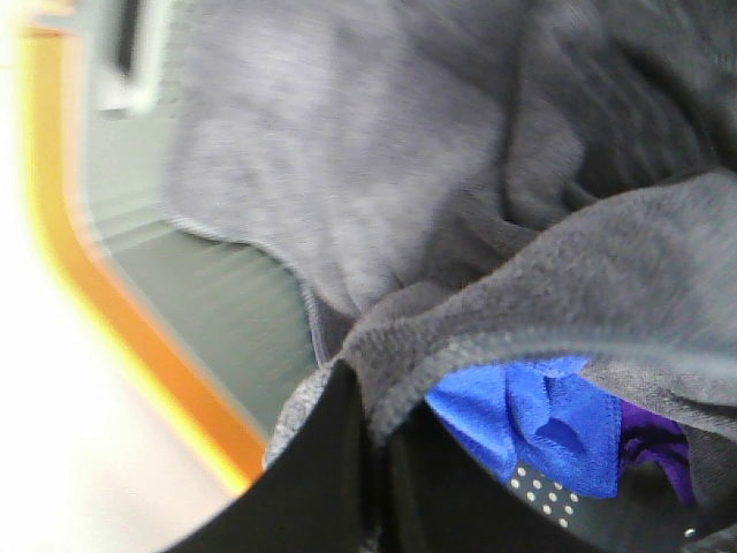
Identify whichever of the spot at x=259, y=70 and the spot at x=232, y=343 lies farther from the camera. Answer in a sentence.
Depth comparison of the spot at x=259, y=70 and the spot at x=232, y=343: the farther is the spot at x=232, y=343.

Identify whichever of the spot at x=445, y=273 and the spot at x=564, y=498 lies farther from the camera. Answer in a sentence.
Depth comparison of the spot at x=445, y=273 and the spot at x=564, y=498: the farther is the spot at x=564, y=498.

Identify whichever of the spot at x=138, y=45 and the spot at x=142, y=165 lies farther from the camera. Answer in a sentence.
Depth comparison of the spot at x=138, y=45 and the spot at x=142, y=165: the farther is the spot at x=142, y=165.

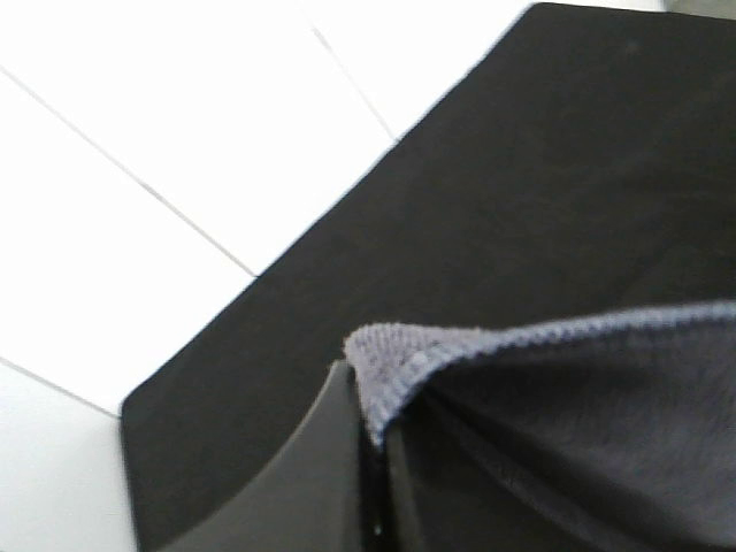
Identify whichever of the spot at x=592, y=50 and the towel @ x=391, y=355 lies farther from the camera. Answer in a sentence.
Depth comparison of the spot at x=592, y=50 and the towel @ x=391, y=355: the farther is the spot at x=592, y=50.

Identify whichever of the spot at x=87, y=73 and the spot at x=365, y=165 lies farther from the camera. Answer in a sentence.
Depth comparison of the spot at x=87, y=73 and the spot at x=365, y=165: the farther is the spot at x=365, y=165.

